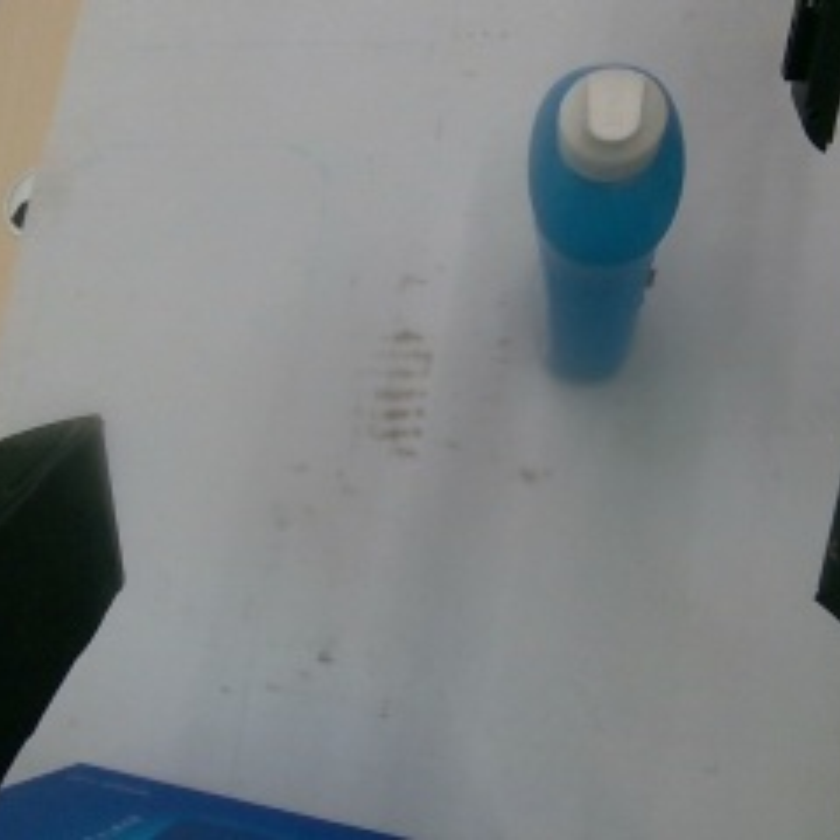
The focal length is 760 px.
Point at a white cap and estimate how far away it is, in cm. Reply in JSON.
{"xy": [617, 113], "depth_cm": 22.5}
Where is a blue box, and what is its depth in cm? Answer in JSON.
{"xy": [85, 803], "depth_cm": 35.9}
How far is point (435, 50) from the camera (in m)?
0.465
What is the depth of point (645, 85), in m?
0.229
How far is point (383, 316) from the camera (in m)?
0.437
